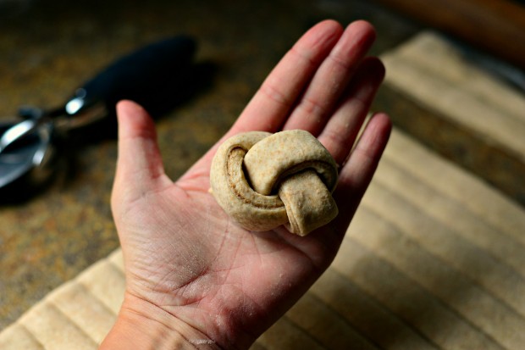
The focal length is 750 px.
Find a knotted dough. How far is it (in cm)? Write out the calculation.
Location: (274, 180)
Edge pixels: (212, 169), (332, 191)
Size in pixels = sqrt((332 - 212)^2 + (191 - 169)^2) = 122 px
Physical size ≈ 6.2 cm
Distance from the camera = focal length * physical size / size in pixels = 750 * 6.2 / 122 = 38.1 cm
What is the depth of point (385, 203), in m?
0.484
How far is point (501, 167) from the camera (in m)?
0.533
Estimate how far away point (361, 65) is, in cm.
44.3
